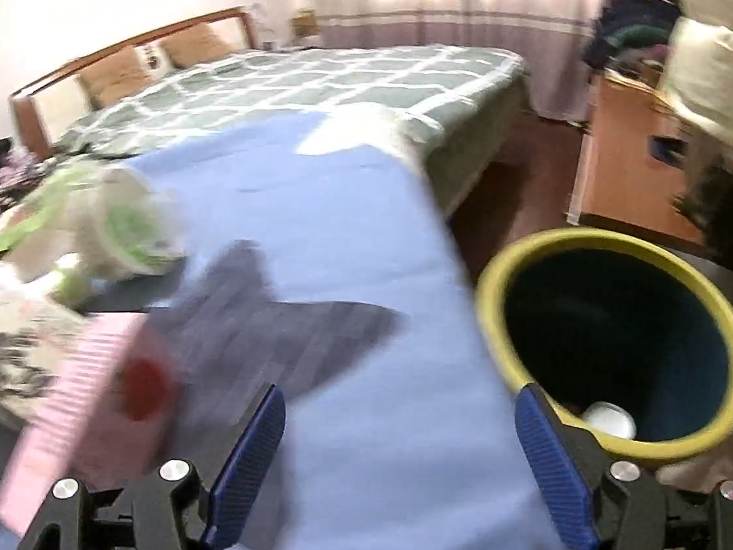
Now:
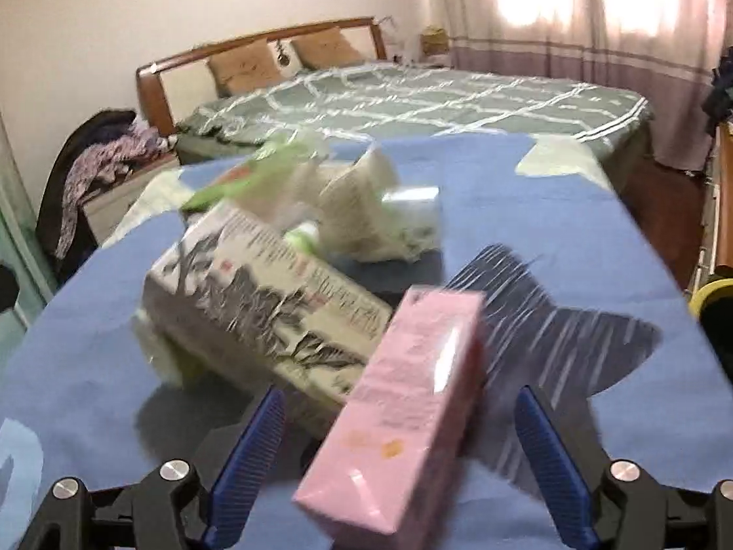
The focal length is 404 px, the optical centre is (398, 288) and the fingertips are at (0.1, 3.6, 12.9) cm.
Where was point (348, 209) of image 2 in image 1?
[84, 238]
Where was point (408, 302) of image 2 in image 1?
[91, 328]
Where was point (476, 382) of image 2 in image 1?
[164, 397]
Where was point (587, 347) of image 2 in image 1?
[305, 344]
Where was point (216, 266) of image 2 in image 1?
out of view
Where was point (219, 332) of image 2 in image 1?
out of view
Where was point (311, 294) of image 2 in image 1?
[36, 331]
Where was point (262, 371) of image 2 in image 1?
out of view
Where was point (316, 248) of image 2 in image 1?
[75, 277]
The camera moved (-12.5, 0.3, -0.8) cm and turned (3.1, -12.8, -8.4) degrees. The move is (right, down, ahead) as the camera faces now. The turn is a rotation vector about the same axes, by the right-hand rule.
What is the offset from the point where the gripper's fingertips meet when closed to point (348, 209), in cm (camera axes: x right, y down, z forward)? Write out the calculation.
Same point in image 1: (84, 238)
Lens distortion: too large to triangulate
Estimated depth ≈ 27.2 cm
Right of the camera = (x - centre x) · depth / focal length = (348 - 398) · 27.2 / 404 = -3.4 cm
Down from the camera = (y - centre y) · depth / focal length = (209 - 288) · 27.2 / 404 = -5.3 cm
Offset = (right, down, depth) - fingertips = (-3.4, -5.3, 27.2) - (0.1, 3.6, 12.9) = (-3.5, -8.9, 14.3) cm
Between the fingers? no
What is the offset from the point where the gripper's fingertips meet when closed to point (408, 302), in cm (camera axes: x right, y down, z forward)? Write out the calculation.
Same point in image 1: (91, 328)
Lens distortion: too large to triangulate
Estimated depth ≈ 19.3 cm
Right of the camera = (x - centre x) · depth / focal length = (408 - 398) · 19.3 / 404 = 0.5 cm
Down from the camera = (y - centre y) · depth / focal length = (302 - 288) · 19.3 / 404 = 0.7 cm
Offset = (right, down, depth) - fingertips = (0.5, 0.7, 19.3) - (0.1, 3.6, 12.9) = (0.4, -2.9, 6.4) cm
Between the fingers? no
